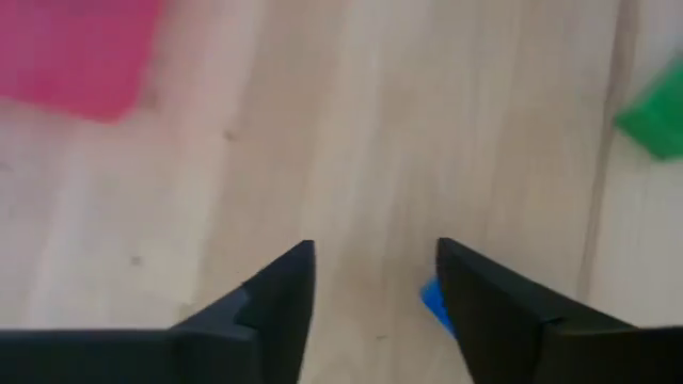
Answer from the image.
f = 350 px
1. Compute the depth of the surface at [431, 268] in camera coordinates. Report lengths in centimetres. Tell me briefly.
Its depth is about 17.6 cm.
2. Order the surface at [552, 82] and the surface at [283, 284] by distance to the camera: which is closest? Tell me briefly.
the surface at [283, 284]
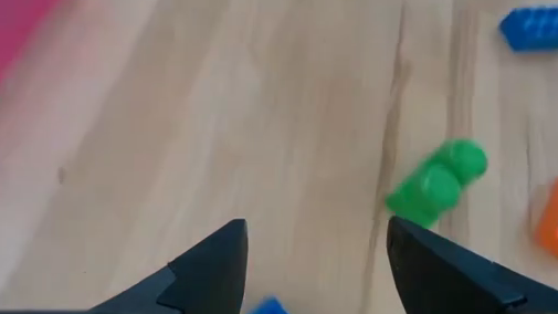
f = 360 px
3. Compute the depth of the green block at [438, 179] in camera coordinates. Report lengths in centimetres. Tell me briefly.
Its depth is about 21.3 cm.
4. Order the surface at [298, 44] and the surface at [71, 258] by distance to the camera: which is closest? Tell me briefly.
the surface at [71, 258]
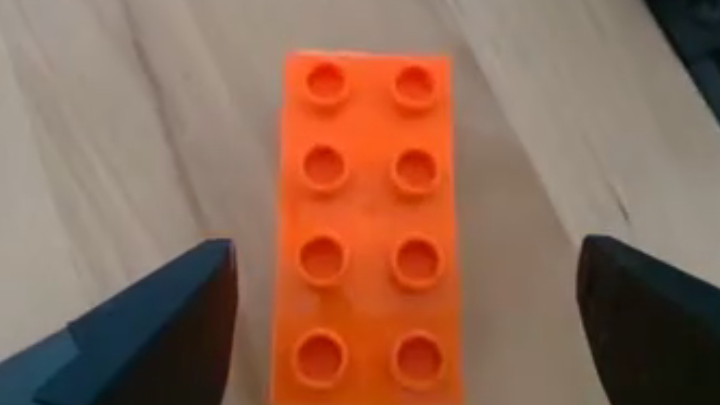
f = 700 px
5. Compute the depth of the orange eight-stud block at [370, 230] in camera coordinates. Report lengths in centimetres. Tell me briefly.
Its depth is about 12.2 cm.
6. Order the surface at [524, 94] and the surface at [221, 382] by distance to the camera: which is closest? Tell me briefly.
the surface at [221, 382]
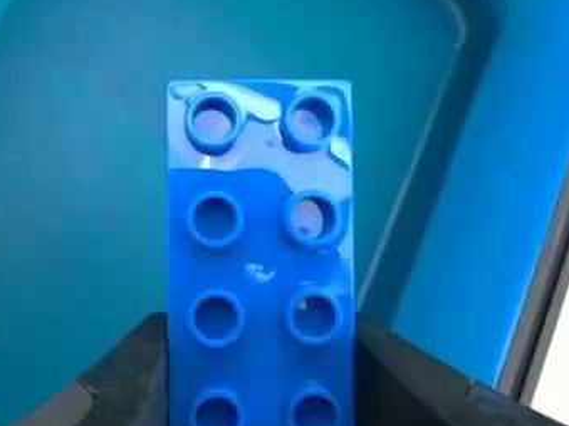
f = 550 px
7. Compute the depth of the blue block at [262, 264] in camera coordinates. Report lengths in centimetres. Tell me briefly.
Its depth is about 9.1 cm.
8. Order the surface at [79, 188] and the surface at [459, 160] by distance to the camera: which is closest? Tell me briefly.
the surface at [79, 188]
